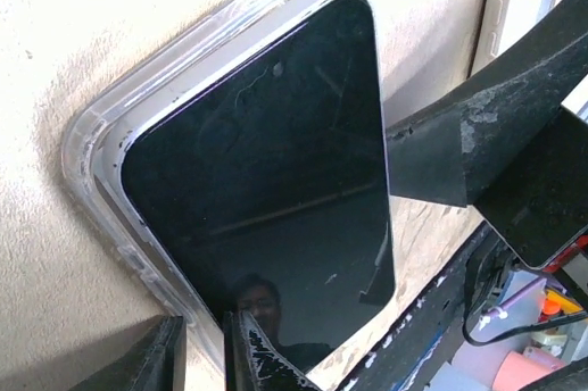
| the phone at (229, 172) sideways distance from gripper | right 0.7 centimeters |
| the phone at (229, 172) forward distance from tips along the tool axis | 0.6 centimeters |
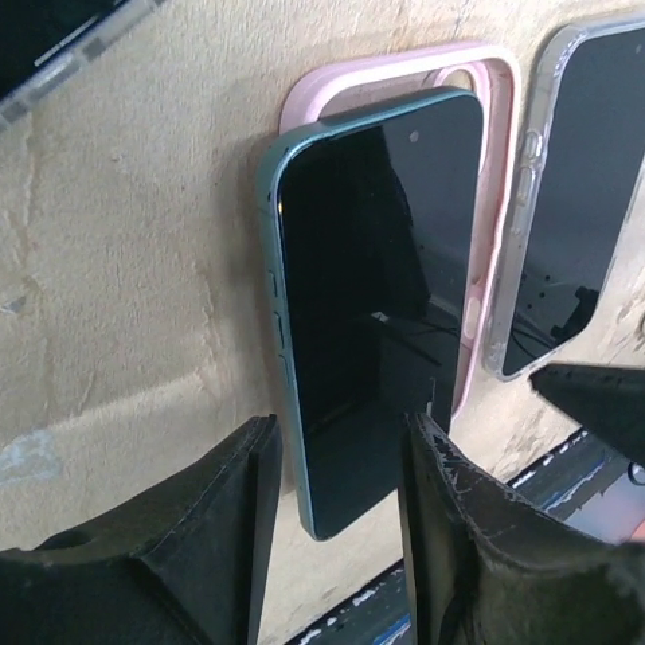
| the phone at (368, 174) sideways distance from gripper | right 0.7 centimeters |
| the pink case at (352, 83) forward distance from tips along the tool axis | 5.9 centimeters |
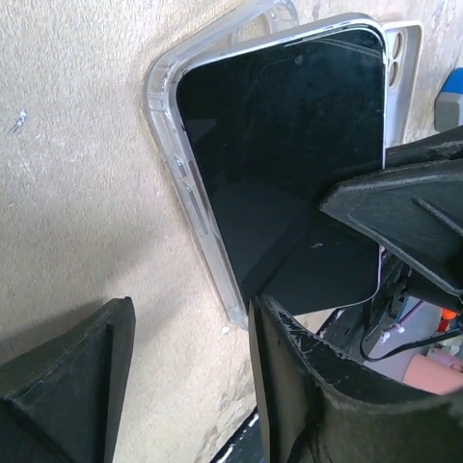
| the phone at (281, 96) sideways distance from gripper | right 3.0 centimeters |
| the phone forward distance from tips along the tool axis | 4.6 centimeters |
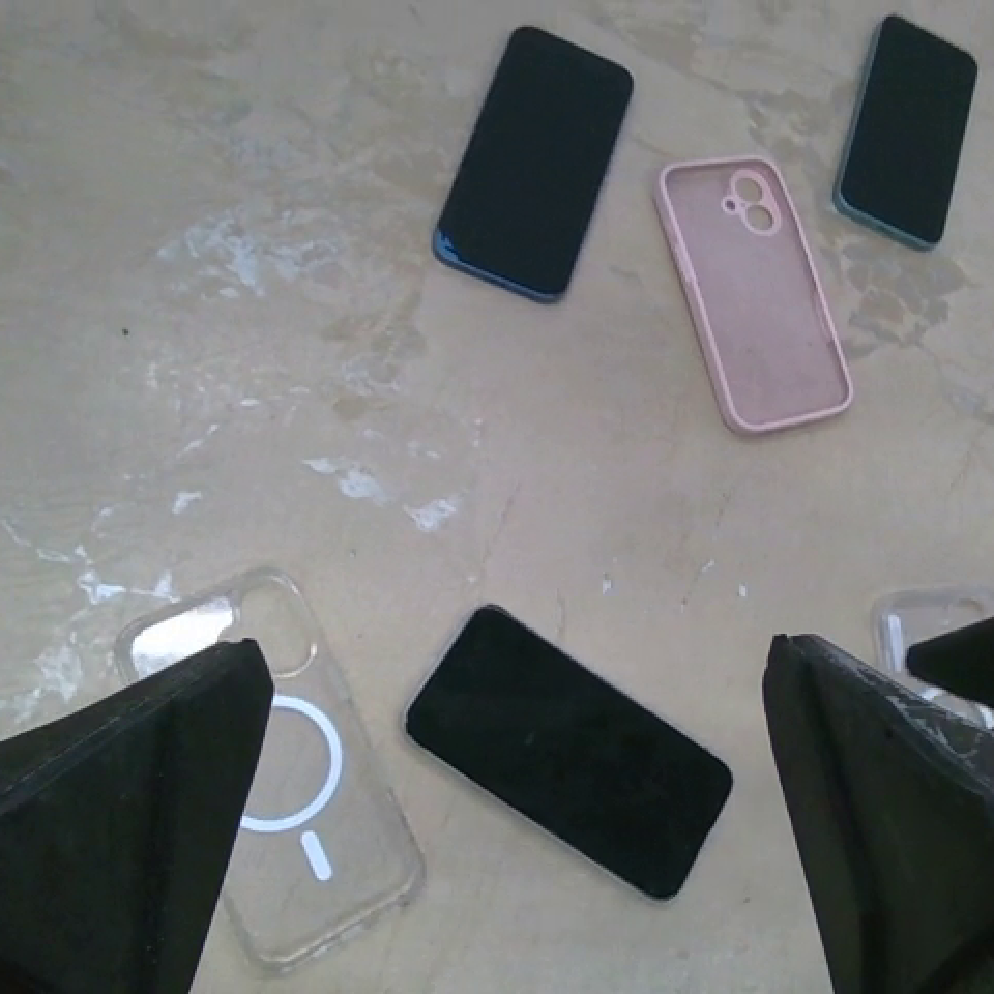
| the phone at (556, 744) sideways distance from gripper | right 0.3 centimeters |
| the pink case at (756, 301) forward distance from tips along the tool axis | 32.0 centimeters |
